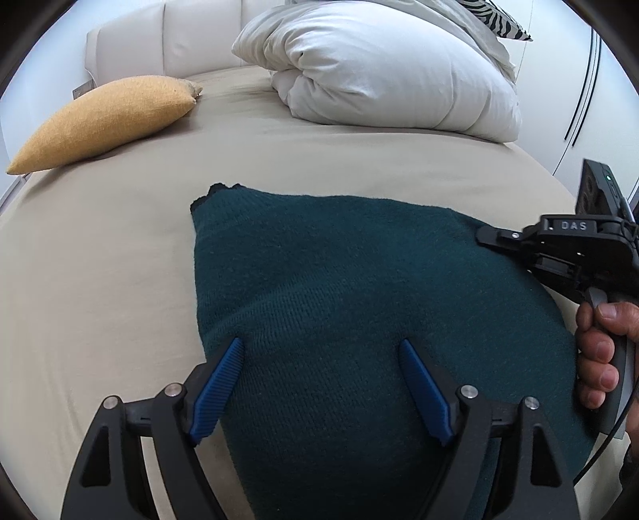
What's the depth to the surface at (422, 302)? 13cm
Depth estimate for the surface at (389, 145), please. 29cm
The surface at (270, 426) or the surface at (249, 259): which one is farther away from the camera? the surface at (249, 259)
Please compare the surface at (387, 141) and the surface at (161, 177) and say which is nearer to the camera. the surface at (161, 177)
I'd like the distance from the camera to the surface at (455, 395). 7cm
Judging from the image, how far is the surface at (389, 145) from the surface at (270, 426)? 33cm
